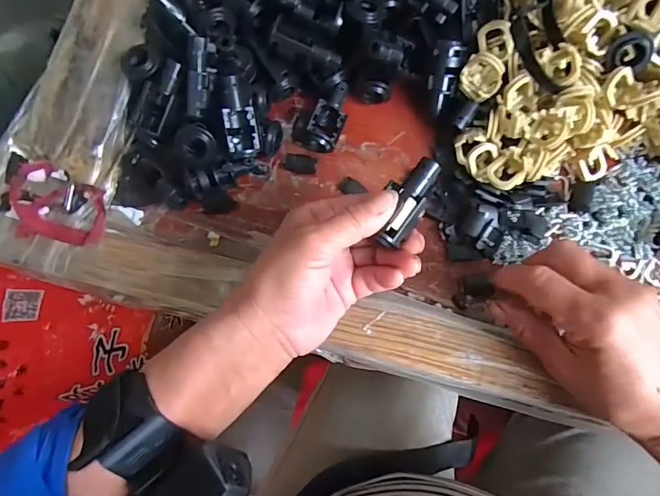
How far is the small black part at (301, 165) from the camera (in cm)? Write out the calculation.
Edges: (281, 161), (315, 166)
Actual size: about 2.6 cm
Size in pixels = sqrt((315 - 281)^2 + (166 - 161)^2) = 34 px
Focal length: about 420 px
Depth = focal length * actual size / size in pixels = 420 * 2.6 / 34 = 32.1 cm
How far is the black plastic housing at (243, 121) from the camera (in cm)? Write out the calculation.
Edges: (232, 74), (246, 158)
Actual size: about 5.8 cm
Size in pixels = sqrt((246 - 232)^2 + (158 - 74)^2) = 85 px
Depth = focal length * actual size / size in pixels = 420 * 5.8 / 85 = 28.7 cm
